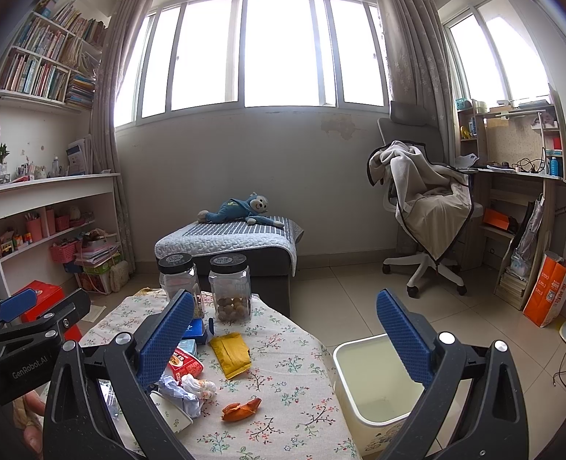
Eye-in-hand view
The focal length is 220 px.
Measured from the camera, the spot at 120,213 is 126.2 cm away.
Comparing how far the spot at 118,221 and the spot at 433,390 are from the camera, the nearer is the spot at 433,390.
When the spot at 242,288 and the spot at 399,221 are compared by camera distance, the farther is the spot at 399,221.
